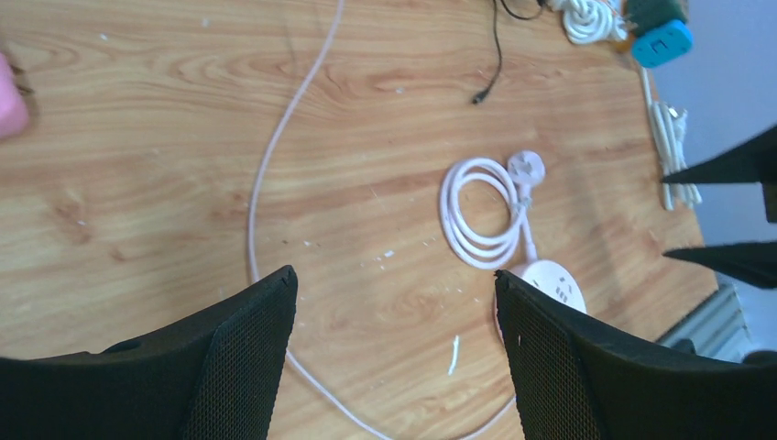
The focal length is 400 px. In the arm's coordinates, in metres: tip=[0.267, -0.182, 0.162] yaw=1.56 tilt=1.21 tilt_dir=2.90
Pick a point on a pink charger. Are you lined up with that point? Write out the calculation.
Pink charger: pixel (20, 115)
Where the gripper would land, going straight down: (282, 298)
Offset right in the image ≈ -0.152 m
Offset up in the image ≈ 0.081 m
Image right, in the arm's axes = (cos(yaw), sin(yaw)) = (cos(1.56), sin(1.56)) = (0.011, 1.000)
Image up, in the arm's axes = (-sin(yaw), cos(yaw)) = (-1.000, 0.011)
Move = offset right · image right + offset up · image up = -0.152 · (0.011, 1.000) + 0.081 · (-1.000, 0.011) = (-0.083, -0.151) m
New position = tip + move = (0.267, -0.182) + (-0.083, -0.151) = (0.184, -0.333) m
Distance to move = √((-0.083)² + (-0.151)²) = 0.172 m
Lined up (within 0.02 m)? 0.172 ≥ 0.02, so no
